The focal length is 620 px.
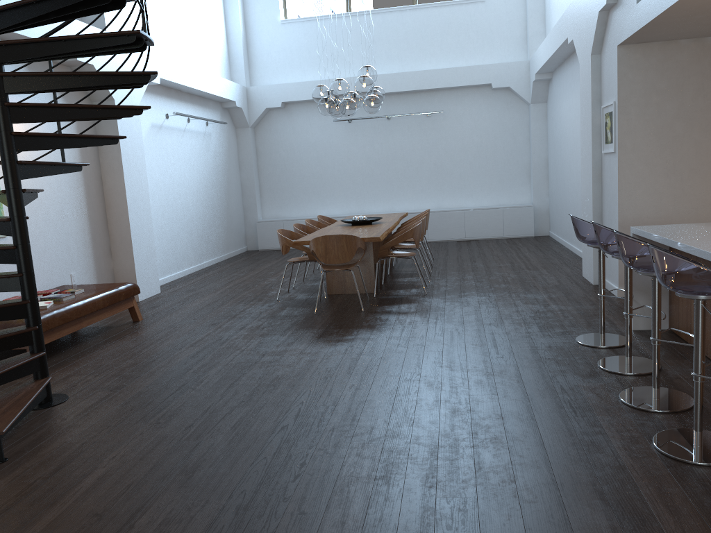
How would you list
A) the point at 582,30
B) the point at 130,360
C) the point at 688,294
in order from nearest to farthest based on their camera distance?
the point at 688,294 → the point at 130,360 → the point at 582,30

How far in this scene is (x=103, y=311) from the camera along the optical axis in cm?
616

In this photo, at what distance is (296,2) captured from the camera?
41.9 feet

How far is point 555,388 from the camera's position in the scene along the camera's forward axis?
12.8ft

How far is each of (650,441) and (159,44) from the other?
8926 mm

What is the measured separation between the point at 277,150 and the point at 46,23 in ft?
29.8

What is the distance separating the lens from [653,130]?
6.07m

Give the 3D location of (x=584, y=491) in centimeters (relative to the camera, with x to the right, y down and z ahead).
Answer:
(100, 98, 268)

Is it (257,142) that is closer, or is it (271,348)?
(271,348)

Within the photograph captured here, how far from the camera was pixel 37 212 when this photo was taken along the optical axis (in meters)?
6.54

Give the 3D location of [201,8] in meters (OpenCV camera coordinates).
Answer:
(-2.80, -4.69, 11.20)

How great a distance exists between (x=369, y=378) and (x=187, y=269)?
647 centimetres

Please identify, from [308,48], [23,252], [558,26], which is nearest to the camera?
[23,252]

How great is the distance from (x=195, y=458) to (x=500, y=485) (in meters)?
1.58

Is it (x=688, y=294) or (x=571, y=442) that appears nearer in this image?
(x=688, y=294)

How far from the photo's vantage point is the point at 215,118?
11.6m

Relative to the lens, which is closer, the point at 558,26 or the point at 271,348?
the point at 271,348

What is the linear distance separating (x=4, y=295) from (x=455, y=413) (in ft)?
15.4

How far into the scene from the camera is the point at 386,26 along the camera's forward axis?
40.1 feet

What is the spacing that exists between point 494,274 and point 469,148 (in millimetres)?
4880

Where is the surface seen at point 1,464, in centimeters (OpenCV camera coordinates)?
(-193, 108, 335)

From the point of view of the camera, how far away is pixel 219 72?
1195cm

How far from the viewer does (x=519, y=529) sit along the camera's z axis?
243cm
